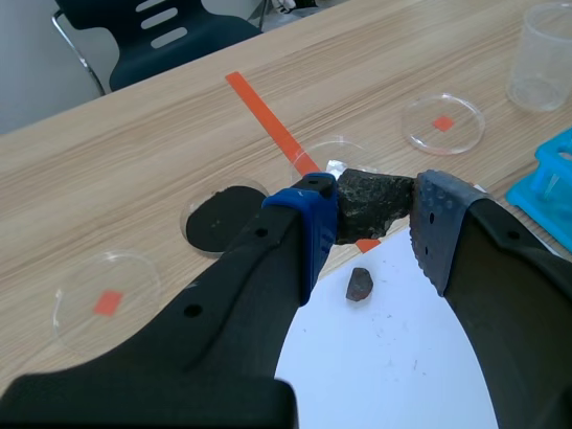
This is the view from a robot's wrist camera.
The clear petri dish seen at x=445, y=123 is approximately 92 mm in width.
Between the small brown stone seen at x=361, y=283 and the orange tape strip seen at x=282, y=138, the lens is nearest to the small brown stone.
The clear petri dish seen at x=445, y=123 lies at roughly 462 mm from the camera.
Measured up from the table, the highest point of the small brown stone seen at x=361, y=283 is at 20 mm.
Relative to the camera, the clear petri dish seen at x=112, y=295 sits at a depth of 356 mm.
